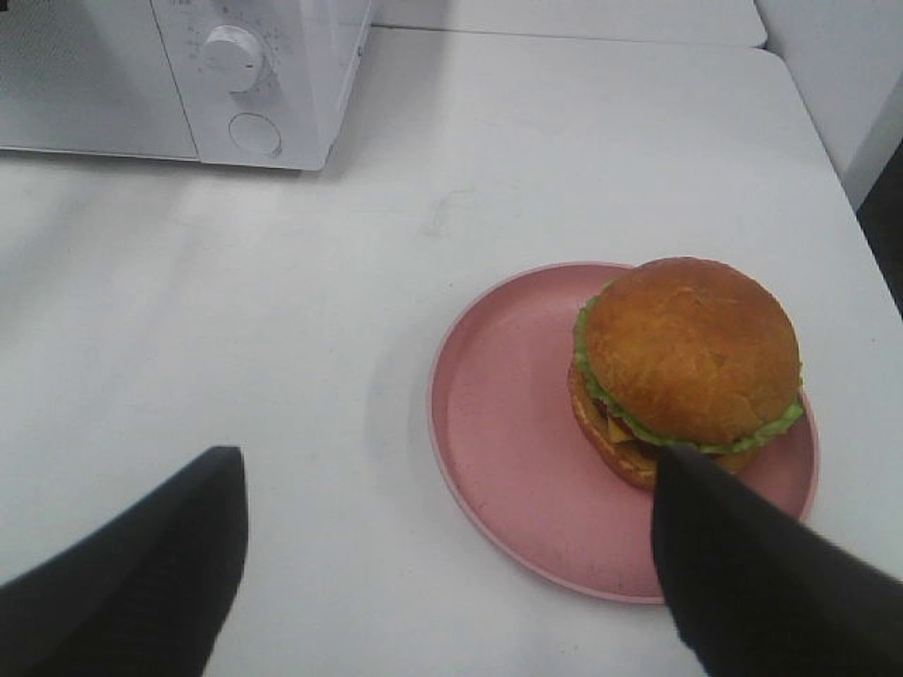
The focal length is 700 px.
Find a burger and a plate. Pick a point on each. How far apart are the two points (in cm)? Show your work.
Burger: pixel (687, 360), depth ≈ 32.6 cm
Plate: pixel (494, 409), depth ≈ 40.8 cm
Gap in the image plane ≈ 9.1 cm
Depth gap = 40.8 − 32.6 = 8.2 cm
Distance = √(gap in the image plane² + depth gap²) = √(9.1² + 8.2²) = 12.2 cm
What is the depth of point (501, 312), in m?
0.442
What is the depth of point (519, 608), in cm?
34.4
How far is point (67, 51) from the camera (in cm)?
46.5
